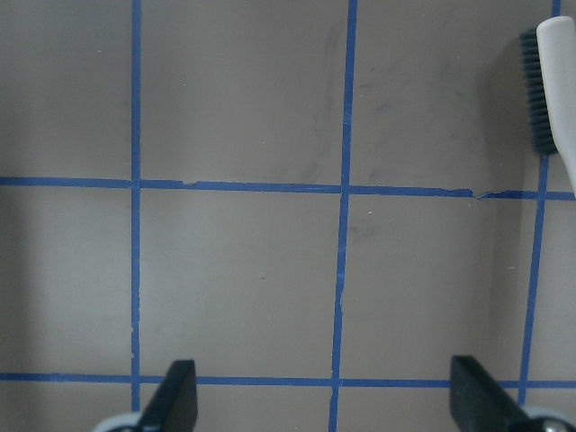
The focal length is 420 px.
- 89 centimetres — is pixel <283, 259> closer than that to the camera? Reply YES or NO.
- YES.
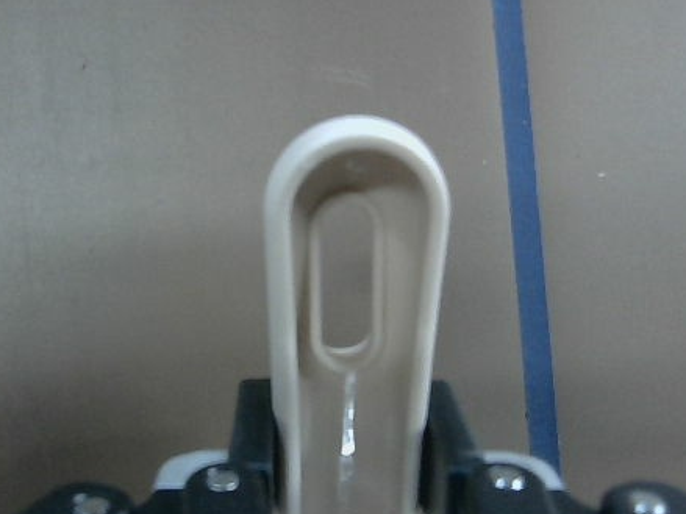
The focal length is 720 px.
- 20 centimetres — is pixel <624, 360> closer than that to the camera? Reply YES or NO.
- NO.
